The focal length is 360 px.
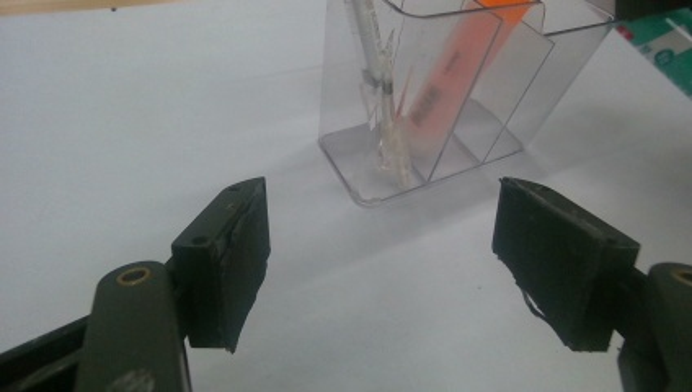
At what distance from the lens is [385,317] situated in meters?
0.155

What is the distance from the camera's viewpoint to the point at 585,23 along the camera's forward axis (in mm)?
177

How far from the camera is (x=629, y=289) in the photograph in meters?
0.066

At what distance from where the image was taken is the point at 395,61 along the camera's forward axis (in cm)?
13.5

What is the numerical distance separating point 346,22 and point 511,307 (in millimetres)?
148

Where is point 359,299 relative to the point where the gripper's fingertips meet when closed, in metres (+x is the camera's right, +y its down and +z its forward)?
(-0.004, 0.044, 0.047)

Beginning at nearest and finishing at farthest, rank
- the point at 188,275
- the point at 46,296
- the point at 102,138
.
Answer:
the point at 188,275
the point at 46,296
the point at 102,138

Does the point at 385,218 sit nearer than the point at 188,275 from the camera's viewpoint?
No

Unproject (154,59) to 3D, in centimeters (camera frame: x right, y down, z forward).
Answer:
(-13.8, -9.8, 25.3)

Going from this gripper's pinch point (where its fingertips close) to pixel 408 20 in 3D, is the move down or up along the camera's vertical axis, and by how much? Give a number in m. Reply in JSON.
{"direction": "up", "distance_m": 0.060}

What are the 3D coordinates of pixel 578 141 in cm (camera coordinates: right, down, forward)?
(16.2, -3.8, 24.6)

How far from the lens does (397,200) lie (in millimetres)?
196

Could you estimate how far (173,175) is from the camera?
0.191 meters

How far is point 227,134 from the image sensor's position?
214 mm

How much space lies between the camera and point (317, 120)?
23.0 cm

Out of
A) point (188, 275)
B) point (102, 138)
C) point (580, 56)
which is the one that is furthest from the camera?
point (102, 138)

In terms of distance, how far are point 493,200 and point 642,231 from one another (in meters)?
0.086

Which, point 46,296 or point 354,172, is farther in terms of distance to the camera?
point 354,172

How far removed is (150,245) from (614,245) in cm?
17.2

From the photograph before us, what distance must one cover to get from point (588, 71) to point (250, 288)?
35.2 centimetres

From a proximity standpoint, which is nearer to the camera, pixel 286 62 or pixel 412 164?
pixel 412 164

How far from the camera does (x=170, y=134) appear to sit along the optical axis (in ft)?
0.686

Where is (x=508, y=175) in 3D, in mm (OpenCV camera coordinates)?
(99, -13, 217)

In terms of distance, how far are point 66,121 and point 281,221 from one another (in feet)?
0.481

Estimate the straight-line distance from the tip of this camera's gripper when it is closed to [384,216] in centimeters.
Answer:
7.8

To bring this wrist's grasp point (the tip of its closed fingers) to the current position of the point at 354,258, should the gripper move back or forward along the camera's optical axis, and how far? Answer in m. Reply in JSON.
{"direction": "forward", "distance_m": 0.059}

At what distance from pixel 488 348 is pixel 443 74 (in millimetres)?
116
